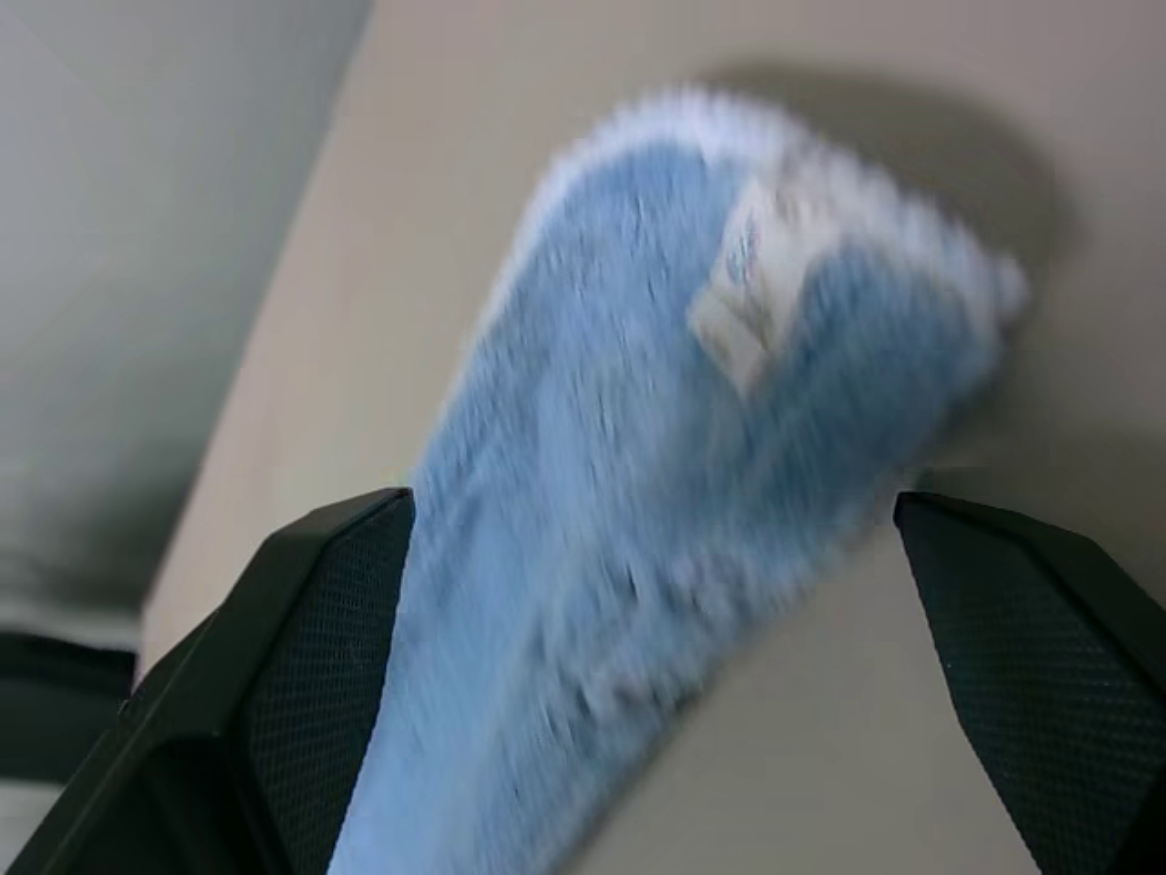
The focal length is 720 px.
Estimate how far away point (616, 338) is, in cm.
12.8
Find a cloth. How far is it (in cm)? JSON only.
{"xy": [735, 332], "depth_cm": 10.1}
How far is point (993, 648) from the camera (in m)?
0.077
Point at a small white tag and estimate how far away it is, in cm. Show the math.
Position in the image: (784, 226)
Edges: (716, 260), (796, 302)
Apparent size = √((796 − 716)² + (302 − 260)²) = 90 px
Actual size ≈ 1.3 cm
Depth = focal length × actual size / apparent size = 720 × 1.3 / 90 = 10.4 cm
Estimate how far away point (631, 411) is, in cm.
12.4
